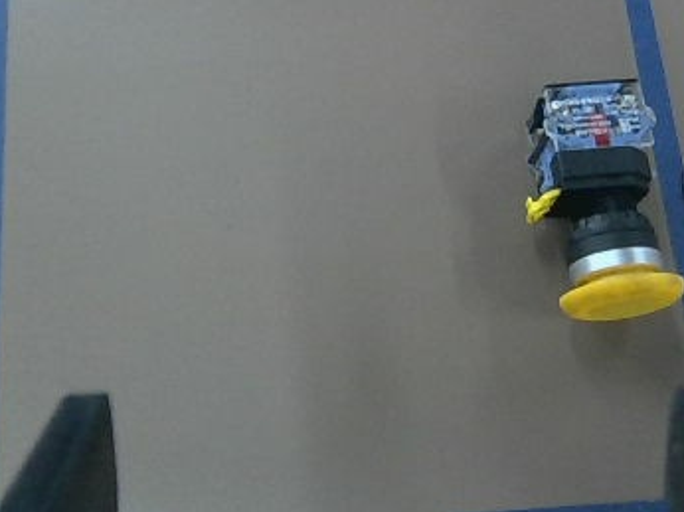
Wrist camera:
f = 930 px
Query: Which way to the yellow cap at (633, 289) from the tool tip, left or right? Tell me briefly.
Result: From what I can see, right.
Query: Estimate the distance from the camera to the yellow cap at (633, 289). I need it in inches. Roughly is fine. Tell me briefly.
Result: Depth: 11 inches.
